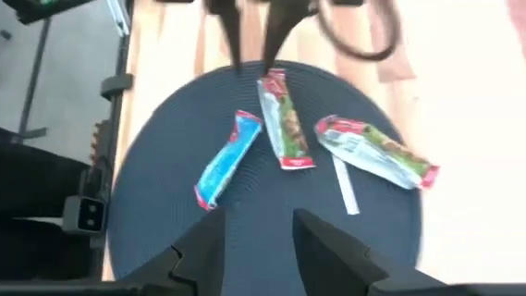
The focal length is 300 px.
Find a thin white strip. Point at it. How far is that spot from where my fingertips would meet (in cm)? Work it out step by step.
Where the fingertips would meet: pixel (261, 219), depth ≈ 10.9 cm
Thin white strip: pixel (346, 189), depth ≈ 32.0 cm
Ahead = object depth − fingertip depth = 32.0 − 10.9 = 21.1 cm
Right of the fingertips ≈ 11.1 cm
Down from the fingertips ≈ 0.4 cm
Total distance = √(ahead² + right² + down²) = √(21.1² + 11.1² + 0.4²) = 23.8 cm
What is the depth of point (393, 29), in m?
0.35
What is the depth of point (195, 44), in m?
0.45
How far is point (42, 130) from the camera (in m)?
1.79
